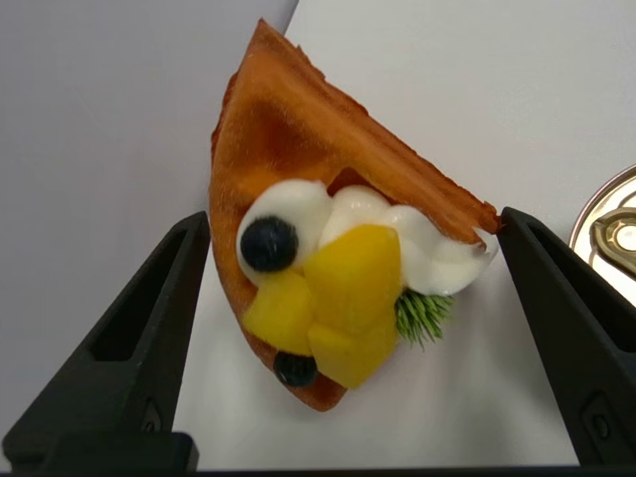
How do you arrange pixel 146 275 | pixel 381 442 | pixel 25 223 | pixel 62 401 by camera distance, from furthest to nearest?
1. pixel 25 223
2. pixel 381 442
3. pixel 146 275
4. pixel 62 401

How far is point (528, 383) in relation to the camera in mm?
136

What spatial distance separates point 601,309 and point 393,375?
3.18 inches

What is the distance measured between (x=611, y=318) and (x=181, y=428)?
160 millimetres

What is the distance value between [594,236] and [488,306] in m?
0.04

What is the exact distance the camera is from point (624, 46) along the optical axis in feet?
0.52

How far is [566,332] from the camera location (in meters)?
0.09

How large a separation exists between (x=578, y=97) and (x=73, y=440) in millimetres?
184

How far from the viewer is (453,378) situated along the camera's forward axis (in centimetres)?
14.4

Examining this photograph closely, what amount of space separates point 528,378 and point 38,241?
9.62 inches

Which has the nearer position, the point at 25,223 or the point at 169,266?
the point at 169,266

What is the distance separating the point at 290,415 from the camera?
16.1 cm

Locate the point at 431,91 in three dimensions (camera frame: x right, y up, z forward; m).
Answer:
(0.049, 0.063, 0.182)

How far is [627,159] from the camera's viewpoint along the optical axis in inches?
5.72

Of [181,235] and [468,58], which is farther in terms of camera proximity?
[468,58]

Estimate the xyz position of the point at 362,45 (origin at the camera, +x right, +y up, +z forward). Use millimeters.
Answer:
(21, 92, 204)

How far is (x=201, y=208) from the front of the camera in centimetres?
19.8

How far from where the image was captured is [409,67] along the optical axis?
190 mm

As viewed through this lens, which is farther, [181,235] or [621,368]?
[181,235]

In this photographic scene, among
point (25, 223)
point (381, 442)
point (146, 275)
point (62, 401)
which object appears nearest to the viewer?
point (62, 401)

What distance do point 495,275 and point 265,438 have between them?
0.344 feet

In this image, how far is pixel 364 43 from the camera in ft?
0.67

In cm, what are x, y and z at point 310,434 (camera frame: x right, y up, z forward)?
(-0.3, -7.2, 15.6)
